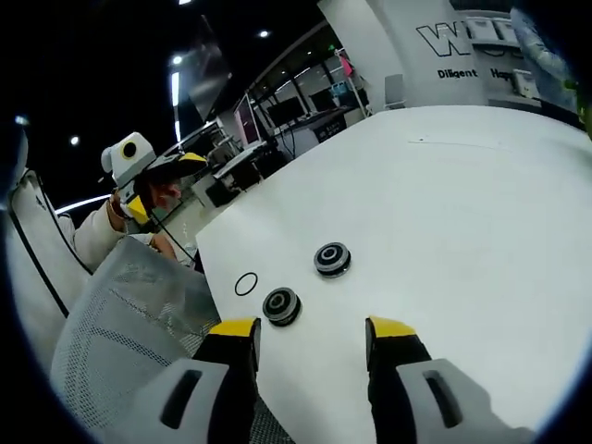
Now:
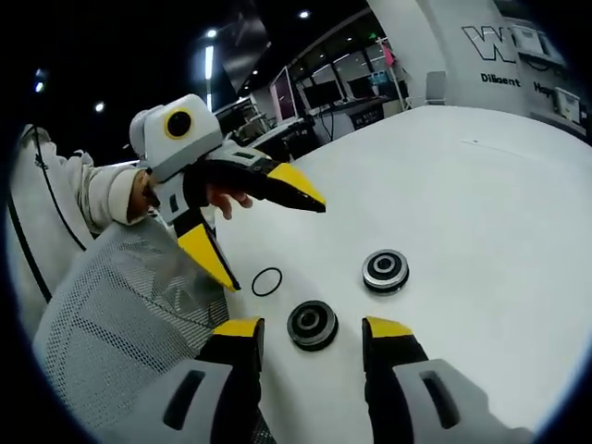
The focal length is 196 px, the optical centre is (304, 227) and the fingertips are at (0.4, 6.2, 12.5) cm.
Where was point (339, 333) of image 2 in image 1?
[303, 308]
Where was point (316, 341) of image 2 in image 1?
[284, 316]
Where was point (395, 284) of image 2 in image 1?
[339, 267]
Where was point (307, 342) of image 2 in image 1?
[277, 318]
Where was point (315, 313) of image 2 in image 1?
[282, 295]
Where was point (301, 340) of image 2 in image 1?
[272, 317]
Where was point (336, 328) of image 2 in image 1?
[299, 304]
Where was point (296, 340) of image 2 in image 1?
[269, 318]
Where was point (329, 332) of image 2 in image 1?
[293, 307]
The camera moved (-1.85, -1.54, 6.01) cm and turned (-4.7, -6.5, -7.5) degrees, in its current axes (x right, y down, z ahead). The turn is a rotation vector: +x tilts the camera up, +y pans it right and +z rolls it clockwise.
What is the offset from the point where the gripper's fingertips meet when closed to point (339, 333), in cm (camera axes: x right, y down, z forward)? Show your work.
Match in image 1: (303, 308)
Lens distortion: too large to triangulate
Estimated depth ~ 14.5 cm
Right of the camera ~ 3.0 cm
Down from the camera ~ 8.9 cm
From the fingertips = (right, down, depth) - fingertips = (3.0, 8.9, 14.5) - (0.4, 6.2, 12.5) = (2.6, 2.7, 2.0) cm
Is that point where the fingertips would close? no
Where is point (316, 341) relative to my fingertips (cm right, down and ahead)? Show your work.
Match in image 1: (284, 316)
Lens distortion: too large to triangulate
Estimated depth ~ 13.3 cm
Right of the camera ~ 1.0 cm
Down from the camera ~ 8.9 cm
From the fingertips = (right, down, depth) - fingertips = (1.0, 8.9, 13.3) - (0.4, 6.2, 12.5) = (0.6, 2.7, 0.8) cm
Is that point where the fingertips would close? no
